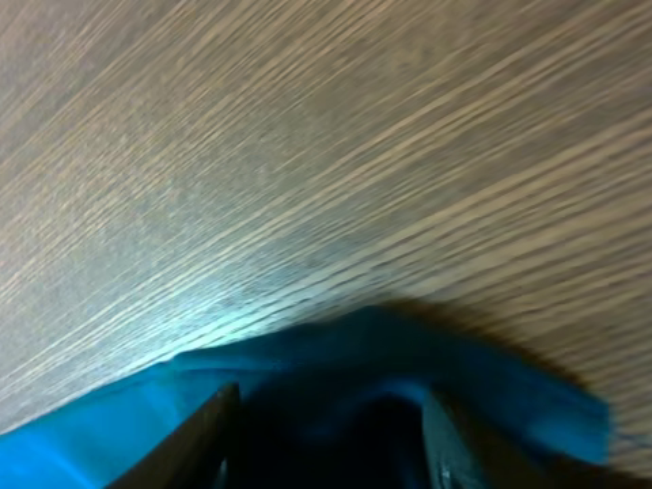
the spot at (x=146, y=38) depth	18 centimeters
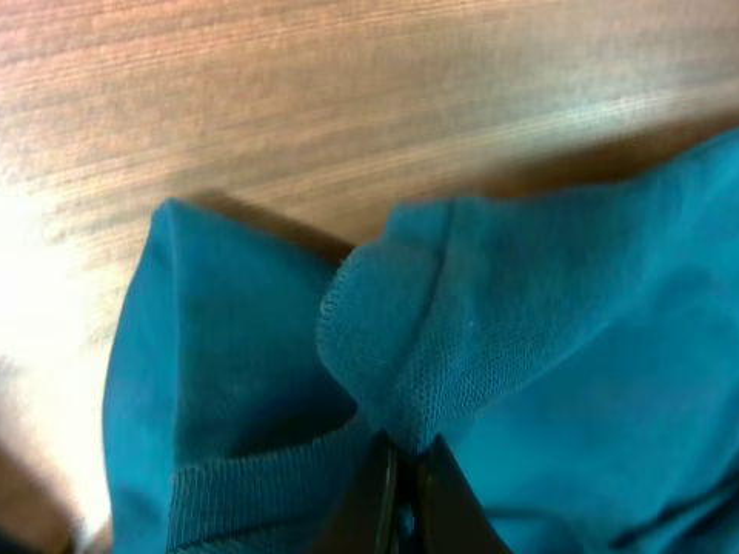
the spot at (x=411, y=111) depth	23 centimeters
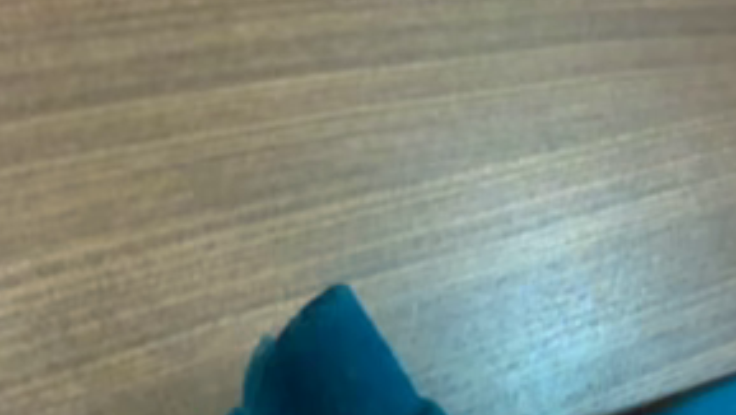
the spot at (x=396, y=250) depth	27 centimeters
